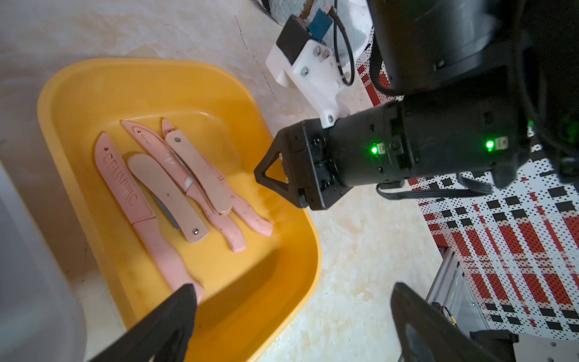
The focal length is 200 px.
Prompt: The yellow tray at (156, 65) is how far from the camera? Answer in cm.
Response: 18 centimeters

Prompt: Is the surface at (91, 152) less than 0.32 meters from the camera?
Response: yes

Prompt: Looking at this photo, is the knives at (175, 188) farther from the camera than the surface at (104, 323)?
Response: yes

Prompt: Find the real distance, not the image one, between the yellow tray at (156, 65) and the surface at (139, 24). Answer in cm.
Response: 12 centimeters

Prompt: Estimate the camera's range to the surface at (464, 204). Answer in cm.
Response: 53 centimeters

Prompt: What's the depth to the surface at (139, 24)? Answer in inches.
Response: 10 inches

